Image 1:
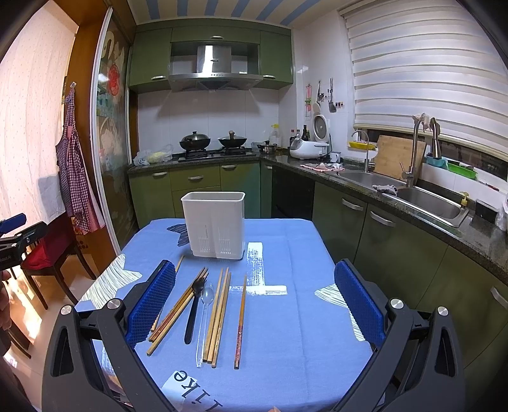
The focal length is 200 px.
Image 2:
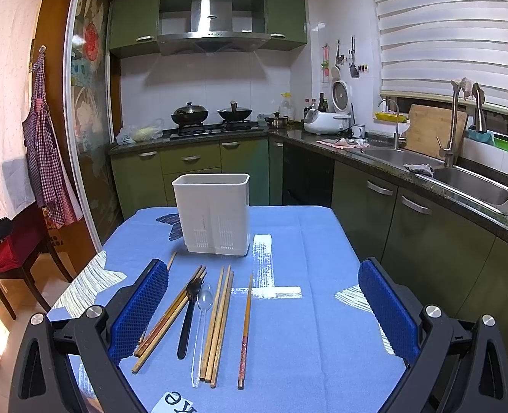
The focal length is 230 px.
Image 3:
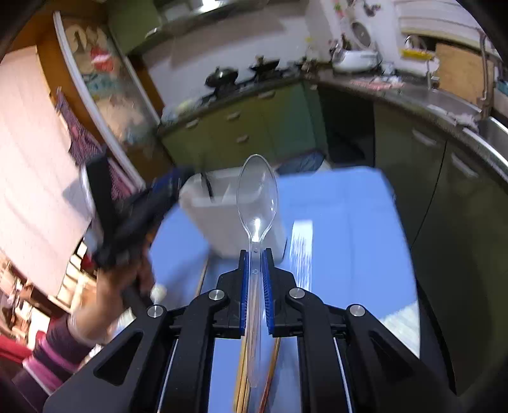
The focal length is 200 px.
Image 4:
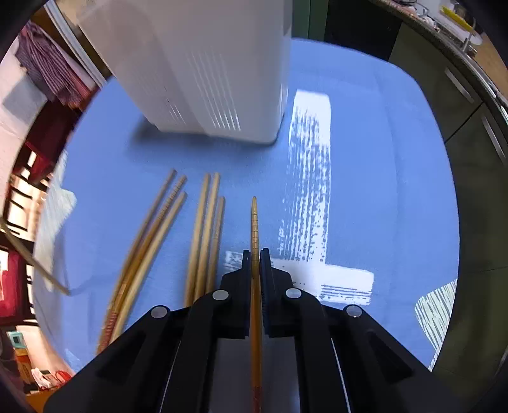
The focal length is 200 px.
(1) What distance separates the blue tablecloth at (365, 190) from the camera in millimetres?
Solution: roughly 147 mm
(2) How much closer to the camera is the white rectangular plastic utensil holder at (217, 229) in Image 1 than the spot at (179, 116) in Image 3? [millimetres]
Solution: 1061 mm
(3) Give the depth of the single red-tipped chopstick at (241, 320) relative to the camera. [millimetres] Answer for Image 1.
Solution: roughly 301 mm
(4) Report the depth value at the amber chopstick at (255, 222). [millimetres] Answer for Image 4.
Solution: roughly 143 mm
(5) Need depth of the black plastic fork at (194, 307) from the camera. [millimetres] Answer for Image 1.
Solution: roughly 324 mm
